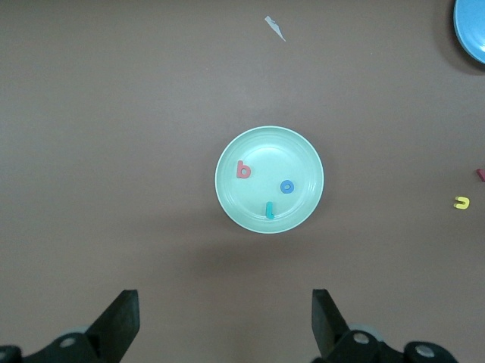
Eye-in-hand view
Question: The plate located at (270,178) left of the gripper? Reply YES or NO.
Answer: NO

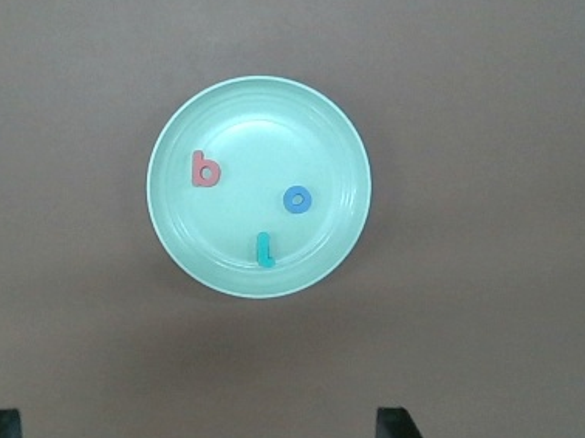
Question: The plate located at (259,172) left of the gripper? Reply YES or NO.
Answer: NO

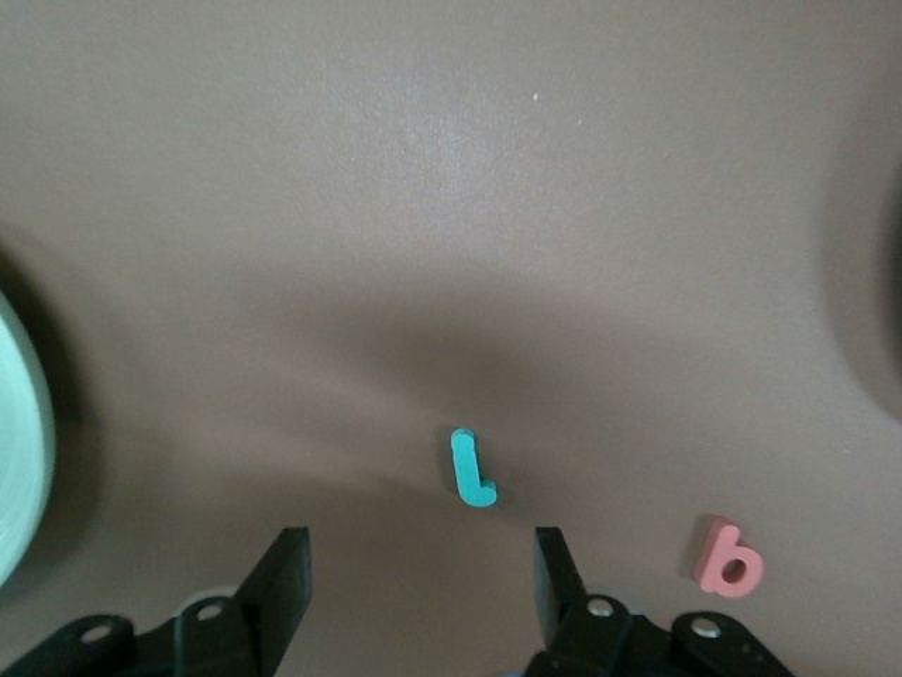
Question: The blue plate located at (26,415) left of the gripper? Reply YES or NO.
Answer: YES

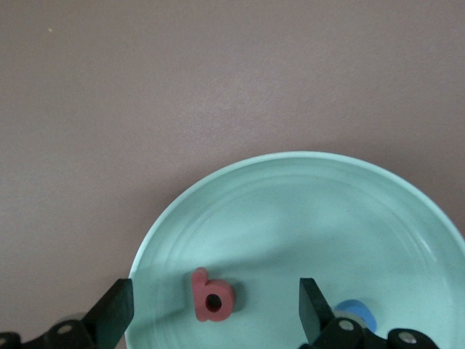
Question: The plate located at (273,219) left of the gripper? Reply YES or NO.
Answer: NO

